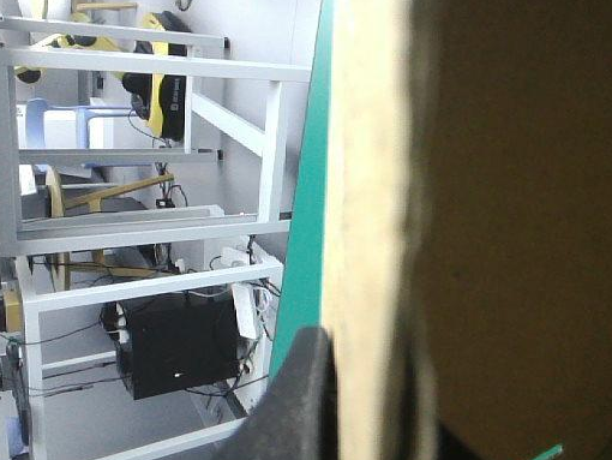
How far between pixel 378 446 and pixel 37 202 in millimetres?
3769

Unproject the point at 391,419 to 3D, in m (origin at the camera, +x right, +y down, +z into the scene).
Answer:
(0.012, 0.026, 0.081)

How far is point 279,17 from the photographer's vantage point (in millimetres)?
2493

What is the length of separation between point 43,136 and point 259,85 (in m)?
1.656

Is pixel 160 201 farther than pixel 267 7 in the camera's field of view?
Yes

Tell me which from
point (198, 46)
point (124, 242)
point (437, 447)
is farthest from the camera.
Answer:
point (198, 46)

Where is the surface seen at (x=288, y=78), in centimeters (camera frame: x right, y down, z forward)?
(-6.2, -53.9, 210.0)

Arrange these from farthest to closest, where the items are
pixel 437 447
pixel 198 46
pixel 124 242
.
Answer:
pixel 198 46, pixel 124 242, pixel 437 447

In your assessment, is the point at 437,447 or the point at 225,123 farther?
the point at 225,123

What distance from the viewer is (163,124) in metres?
3.535

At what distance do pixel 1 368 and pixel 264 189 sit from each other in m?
1.229

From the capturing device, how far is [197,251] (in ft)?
11.087

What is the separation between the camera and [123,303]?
2.439m

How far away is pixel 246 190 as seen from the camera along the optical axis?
10.007 feet

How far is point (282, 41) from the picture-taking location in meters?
2.479

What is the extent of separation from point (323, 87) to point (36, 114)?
350.0cm

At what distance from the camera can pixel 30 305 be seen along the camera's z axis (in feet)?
6.775

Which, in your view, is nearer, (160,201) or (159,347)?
(159,347)

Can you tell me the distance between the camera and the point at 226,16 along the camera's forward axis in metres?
2.983

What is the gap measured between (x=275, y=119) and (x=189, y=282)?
0.739 metres

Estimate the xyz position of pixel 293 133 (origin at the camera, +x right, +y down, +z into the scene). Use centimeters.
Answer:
(-5.2, -39.5, 242.7)

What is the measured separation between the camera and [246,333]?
2658 millimetres
